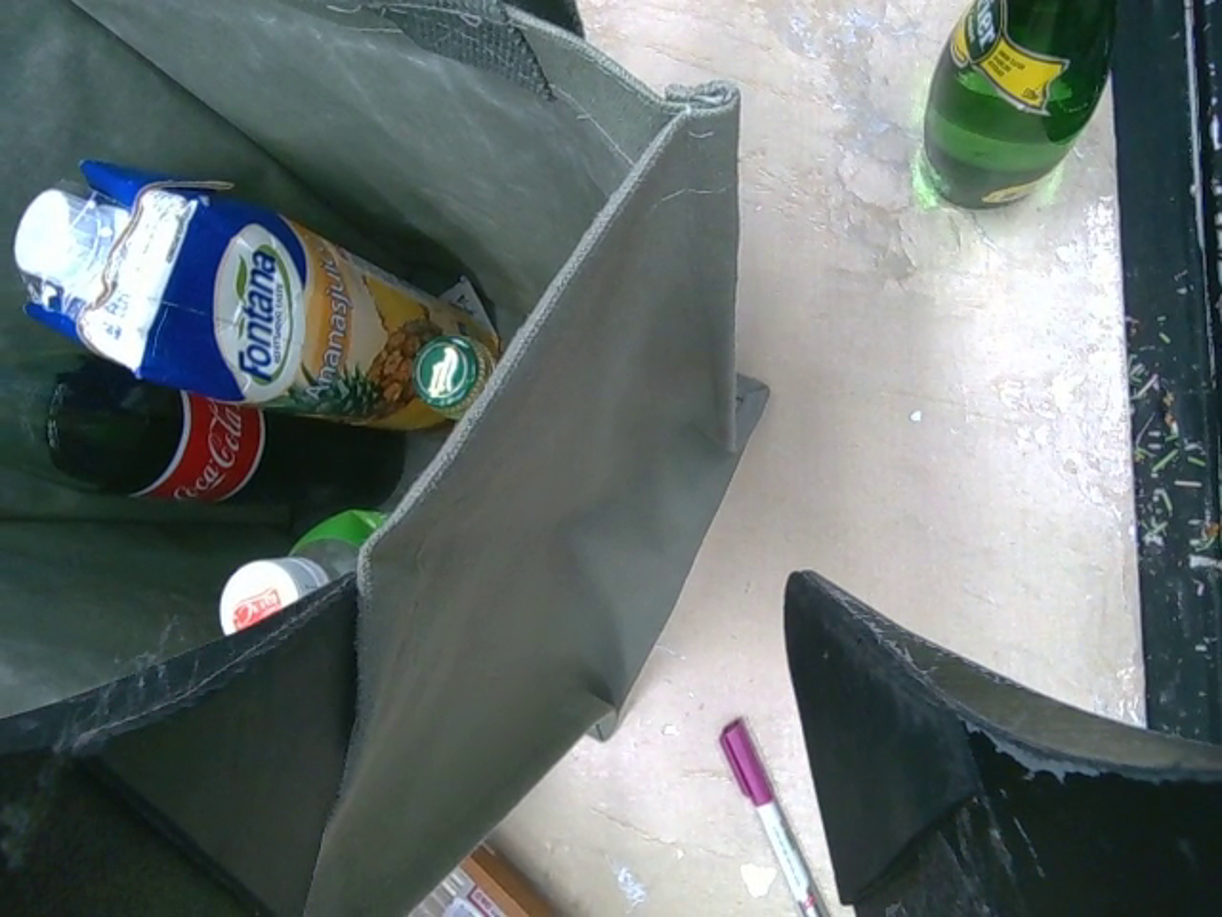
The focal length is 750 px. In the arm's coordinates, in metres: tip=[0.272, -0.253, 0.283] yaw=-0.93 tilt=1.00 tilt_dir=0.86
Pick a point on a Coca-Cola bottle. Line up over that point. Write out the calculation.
Coca-Cola bottle: pixel (117, 434)
Going straight down, the gripper lands at: (761, 574)
Error right in the image ≈ -0.224 m
Error up in the image ≈ 0.056 m
Image right, in the arm's axes = (cos(yaw), sin(yaw)) = (cos(-0.93), sin(-0.93)) = (0.598, -0.802)
Image up, in the arm's axes = (-sin(yaw), cos(yaw)) = (0.802, 0.598)
Move = error right × image right + error up × image up = -0.224 × (0.598, -0.802) + 0.056 × (0.802, 0.598) = (-0.089, 0.213) m
New position = tip + move = (0.272, -0.253) + (-0.089, 0.213) = (0.183, -0.040) m
Distance to move = √((-0.089)² + 0.213²) = 0.231 m
Lined up already (within 0.02 m)? 0.231 ≥ 0.02, so no
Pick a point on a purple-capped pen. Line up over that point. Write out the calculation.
Purple-capped pen: pixel (736, 740)
Going straight down, the gripper lands at: (761, 574)
Error right in the image ≈ -0.015 m
Error up in the image ≈ -0.086 m
Image right, in the arm's axes = (cos(yaw), sin(yaw)) = (cos(-0.93), sin(-0.93)) = (0.598, -0.802)
Image up, in the arm's axes = (-sin(yaw), cos(yaw)) = (0.802, 0.598)
Move = error right × image right + error up × image up = -0.015 × (0.598, -0.802) + (-0.086) × (0.802, 0.598) = (-0.078, -0.039) m
New position = tip + move = (0.272, -0.253) + (-0.078, -0.039) = (0.194, -0.292) m
Distance to move = √((-0.078)² + (-0.039)²) = 0.087 m
Lined up already (within 0.02 m)? 0.087 ≥ 0.02, so no
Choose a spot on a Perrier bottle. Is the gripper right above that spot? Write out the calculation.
Perrier bottle: pixel (1020, 77)
Going straight down, the gripper lands at: (761, 574)
Error right in the image ≈ 0.119 m
Error up in the image ≈ 0.187 m
Image right, in the arm's axes = (cos(yaw), sin(yaw)) = (cos(-0.93), sin(-0.93)) = (0.598, -0.802)
Image up, in the arm's axes = (-sin(yaw), cos(yaw)) = (0.802, 0.598)
Move = error right × image right + error up × image up = 0.119 × (0.598, -0.802) + 0.187 × (0.802, 0.598) = (0.221, 0.016) m
New position = tip + move = (0.272, -0.253) + (0.221, 0.016) = (0.493, -0.237) m
Distance to move = √(0.221² + 0.016²) = 0.222 m
Lined up (within 0.02 m)? 0.222 ≥ 0.02, so no
